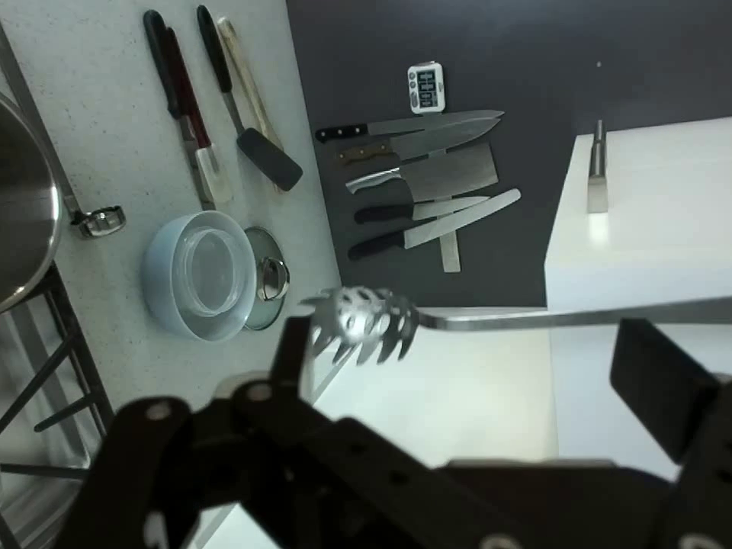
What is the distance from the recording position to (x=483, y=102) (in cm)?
101.7

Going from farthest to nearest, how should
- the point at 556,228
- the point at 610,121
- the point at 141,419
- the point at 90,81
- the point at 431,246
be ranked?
the point at 431,246 → the point at 610,121 → the point at 90,81 → the point at 556,228 → the point at 141,419

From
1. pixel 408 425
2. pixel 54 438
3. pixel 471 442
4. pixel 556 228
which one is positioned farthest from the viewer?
pixel 408 425

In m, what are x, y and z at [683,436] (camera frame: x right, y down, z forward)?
(0.073, 0.037, 0.130)

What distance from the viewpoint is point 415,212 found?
111.9 cm

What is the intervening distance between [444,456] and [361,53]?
0.742m

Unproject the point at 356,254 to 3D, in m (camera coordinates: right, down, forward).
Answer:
(-0.021, -0.043, 1.194)

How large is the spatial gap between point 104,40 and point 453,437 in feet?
2.251

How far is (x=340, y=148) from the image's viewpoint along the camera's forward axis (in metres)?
1.132

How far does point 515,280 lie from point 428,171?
27.3 centimetres

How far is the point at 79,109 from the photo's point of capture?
0.640 m

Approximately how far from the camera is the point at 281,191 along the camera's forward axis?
1.030m

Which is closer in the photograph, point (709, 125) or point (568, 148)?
point (709, 125)

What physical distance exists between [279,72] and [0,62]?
557 mm

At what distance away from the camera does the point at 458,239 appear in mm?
1106

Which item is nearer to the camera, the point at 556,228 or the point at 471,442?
the point at 556,228

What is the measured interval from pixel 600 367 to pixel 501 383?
0.473 m

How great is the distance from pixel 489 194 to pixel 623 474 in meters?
1.000

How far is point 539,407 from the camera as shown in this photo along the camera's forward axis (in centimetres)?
81.7

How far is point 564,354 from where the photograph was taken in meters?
0.444

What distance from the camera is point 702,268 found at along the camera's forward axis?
391 millimetres

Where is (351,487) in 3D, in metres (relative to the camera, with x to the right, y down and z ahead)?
(-0.002, 0.032, 0.083)

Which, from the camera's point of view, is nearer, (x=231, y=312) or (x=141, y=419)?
(x=141, y=419)
